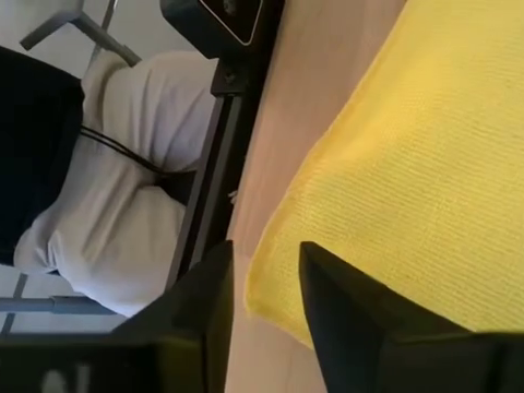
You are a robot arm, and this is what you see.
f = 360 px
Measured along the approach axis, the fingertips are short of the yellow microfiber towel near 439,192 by 0.027m.
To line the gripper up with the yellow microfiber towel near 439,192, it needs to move 0.062m to the right.
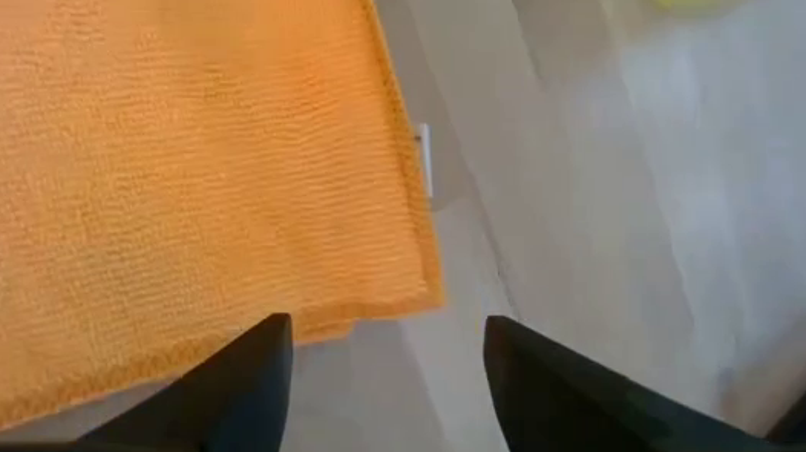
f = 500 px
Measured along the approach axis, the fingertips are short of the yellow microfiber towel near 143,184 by 0.032m.
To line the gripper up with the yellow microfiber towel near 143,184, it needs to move 0.065m to the left.
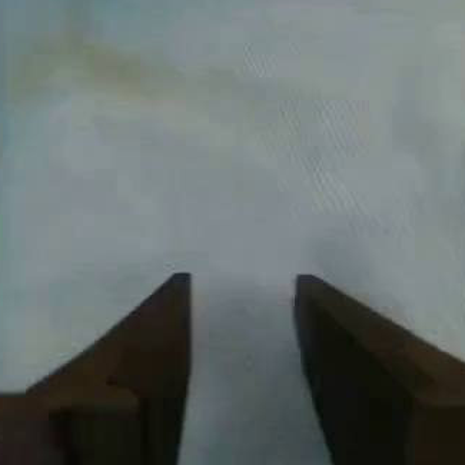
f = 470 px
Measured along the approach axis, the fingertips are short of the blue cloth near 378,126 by 0.049m.
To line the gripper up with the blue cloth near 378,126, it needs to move 0.043m to the right.
